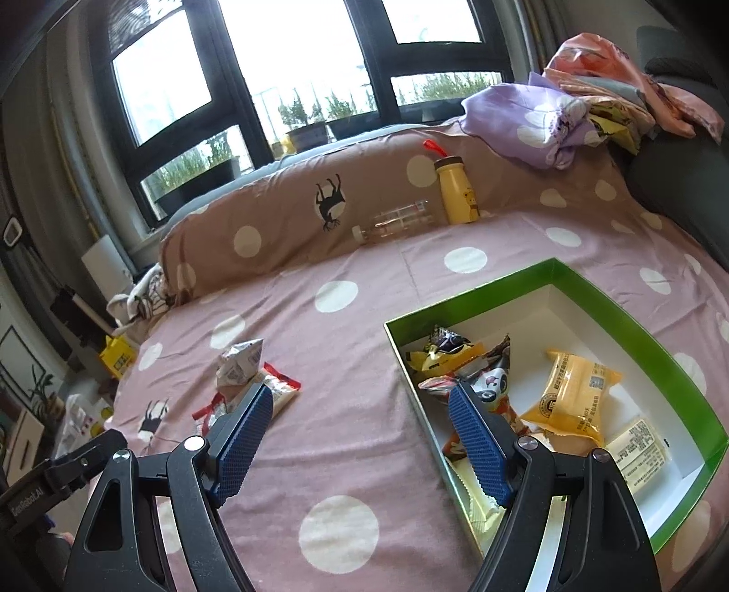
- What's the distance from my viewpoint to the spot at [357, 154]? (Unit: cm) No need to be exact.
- 52 cm
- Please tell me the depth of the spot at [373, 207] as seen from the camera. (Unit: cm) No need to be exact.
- 54 cm
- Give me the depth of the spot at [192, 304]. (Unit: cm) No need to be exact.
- 55 cm
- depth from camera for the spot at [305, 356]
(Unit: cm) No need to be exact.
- 34 cm
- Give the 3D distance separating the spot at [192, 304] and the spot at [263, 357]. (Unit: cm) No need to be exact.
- 31 cm
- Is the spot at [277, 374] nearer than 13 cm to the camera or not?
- no
